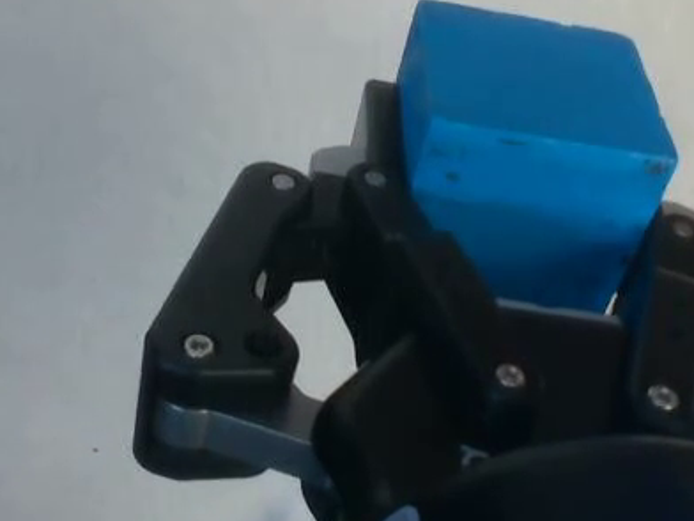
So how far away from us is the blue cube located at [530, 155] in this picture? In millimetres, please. around 176 millimetres
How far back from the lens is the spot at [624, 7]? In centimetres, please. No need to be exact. around 48 centimetres
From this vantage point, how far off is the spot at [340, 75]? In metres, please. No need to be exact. around 0.49 metres
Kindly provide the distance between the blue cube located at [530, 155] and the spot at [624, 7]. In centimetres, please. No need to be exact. around 33 centimetres
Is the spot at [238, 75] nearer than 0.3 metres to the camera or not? no
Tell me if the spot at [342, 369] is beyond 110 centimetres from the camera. no
